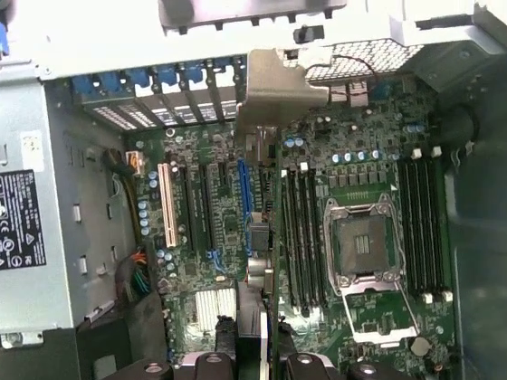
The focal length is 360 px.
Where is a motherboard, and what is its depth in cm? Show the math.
Pixel: (361, 210)
Edges: (151, 265), (445, 220)
Span in the image = √((445 - 151)² + (265 - 220)²) = 297 px
Physical span ≈ 31.0 cm
Depth = focal length · physical span / span in the image = 360 · 31.0 / 297 = 37.6 cm
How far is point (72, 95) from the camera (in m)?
0.266
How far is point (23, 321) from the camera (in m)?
0.237
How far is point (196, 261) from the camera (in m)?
0.378
